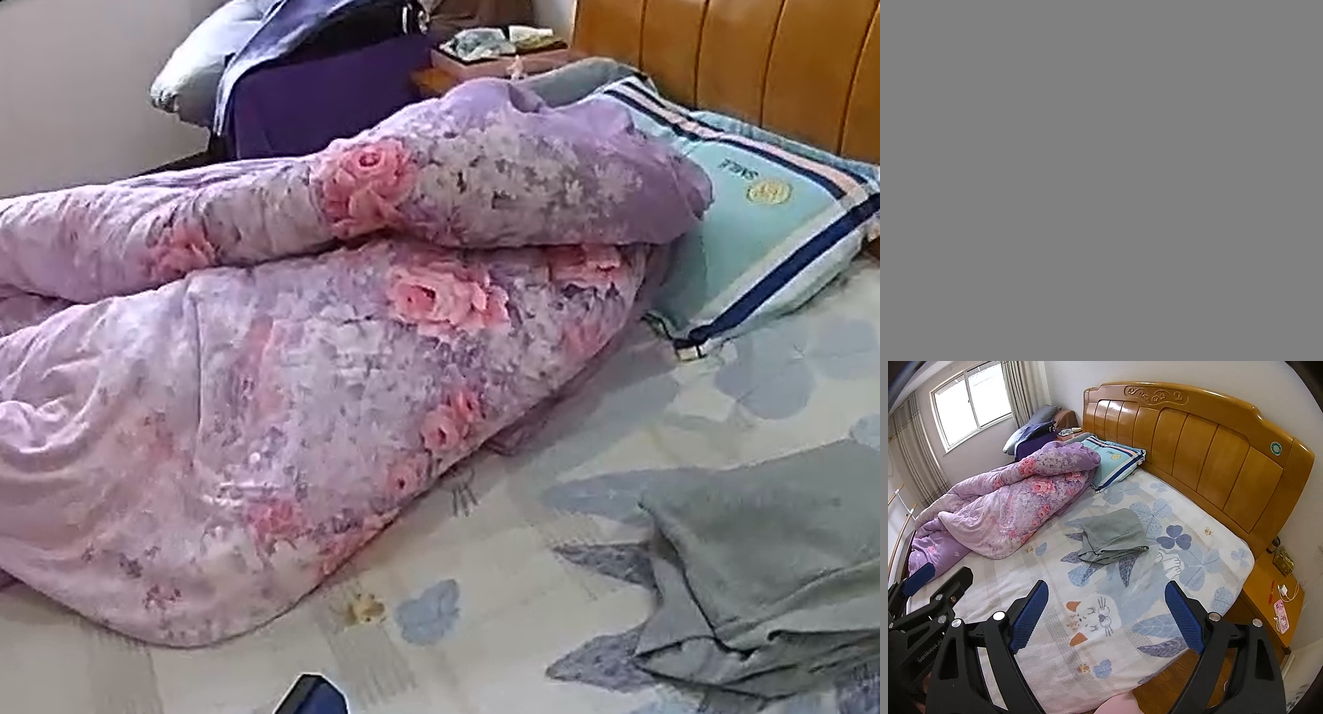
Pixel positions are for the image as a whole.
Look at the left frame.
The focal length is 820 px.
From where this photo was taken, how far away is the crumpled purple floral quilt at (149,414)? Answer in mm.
It's roughly 760 mm from the lens.
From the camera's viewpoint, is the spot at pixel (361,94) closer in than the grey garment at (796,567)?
no
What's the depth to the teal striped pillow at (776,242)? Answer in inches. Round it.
That's 37 in.
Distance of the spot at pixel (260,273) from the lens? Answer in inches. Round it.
I'd say 34 in.
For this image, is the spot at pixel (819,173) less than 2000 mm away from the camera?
yes
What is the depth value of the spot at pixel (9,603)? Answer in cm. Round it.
Roughly 73 cm from the viewpoint.
